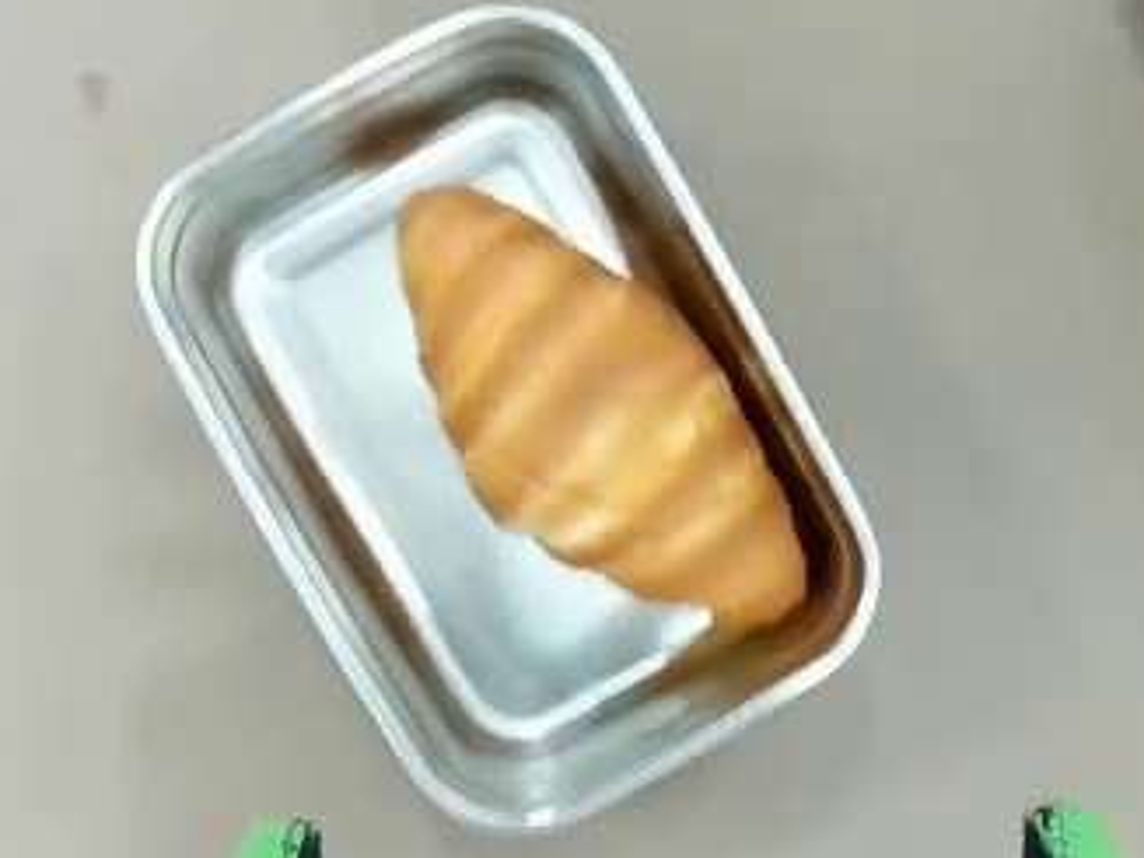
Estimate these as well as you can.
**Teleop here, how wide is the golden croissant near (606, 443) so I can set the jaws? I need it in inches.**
Edge to edge, the golden croissant near (606, 443) spans 2.6 in.

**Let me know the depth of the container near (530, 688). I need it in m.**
The estimated depth of the container near (530, 688) from the camera is 0.357 m.

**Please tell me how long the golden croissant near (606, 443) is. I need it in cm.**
The longest visible dimension of the golden croissant near (606, 443) is 11.6 cm.

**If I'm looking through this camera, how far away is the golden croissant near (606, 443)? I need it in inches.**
The golden croissant near (606, 443) lies at roughly 12.1 in from the camera.

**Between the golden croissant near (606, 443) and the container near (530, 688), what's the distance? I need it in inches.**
The golden croissant near (606, 443) and the container near (530, 688) sit about 3.4 in from each other.

